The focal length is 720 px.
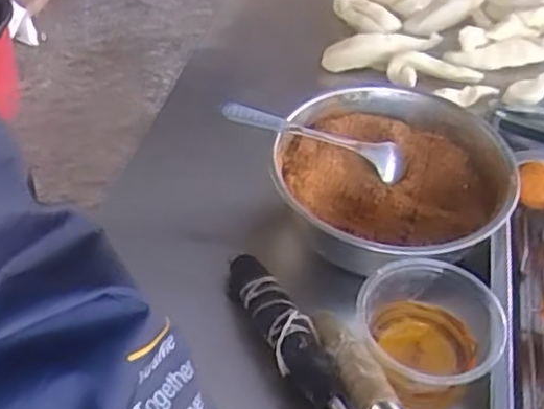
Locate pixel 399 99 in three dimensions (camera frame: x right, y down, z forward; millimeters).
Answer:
(108, -88, 611)

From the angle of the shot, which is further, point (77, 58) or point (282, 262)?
point (77, 58)

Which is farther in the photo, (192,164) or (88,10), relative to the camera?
(88,10)

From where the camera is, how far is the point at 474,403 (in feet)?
1.615

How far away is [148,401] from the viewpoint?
25.9 cm

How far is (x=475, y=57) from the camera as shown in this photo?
76.0 centimetres

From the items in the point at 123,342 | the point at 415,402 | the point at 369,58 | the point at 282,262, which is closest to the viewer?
the point at 123,342

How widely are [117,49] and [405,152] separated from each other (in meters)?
1.961

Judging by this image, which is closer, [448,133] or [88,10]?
[448,133]

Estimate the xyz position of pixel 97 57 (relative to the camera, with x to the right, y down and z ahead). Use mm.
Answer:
(-554, -468, 2292)

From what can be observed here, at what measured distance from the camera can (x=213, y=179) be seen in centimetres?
67.7

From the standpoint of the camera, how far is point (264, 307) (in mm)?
493

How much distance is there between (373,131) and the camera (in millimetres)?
600

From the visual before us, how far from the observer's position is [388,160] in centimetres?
57.4

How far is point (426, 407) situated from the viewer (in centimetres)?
48.1

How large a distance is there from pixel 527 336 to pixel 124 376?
384 millimetres

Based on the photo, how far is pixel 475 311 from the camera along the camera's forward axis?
21.64 inches

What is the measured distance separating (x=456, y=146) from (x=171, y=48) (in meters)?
1.817

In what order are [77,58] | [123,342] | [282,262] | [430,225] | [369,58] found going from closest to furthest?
1. [123,342]
2. [430,225]
3. [282,262]
4. [369,58]
5. [77,58]

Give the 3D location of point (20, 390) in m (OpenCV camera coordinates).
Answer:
(-0.084, 0.062, 0.240)

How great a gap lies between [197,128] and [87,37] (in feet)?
6.046

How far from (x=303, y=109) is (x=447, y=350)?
0.216m

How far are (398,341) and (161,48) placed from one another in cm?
193.6
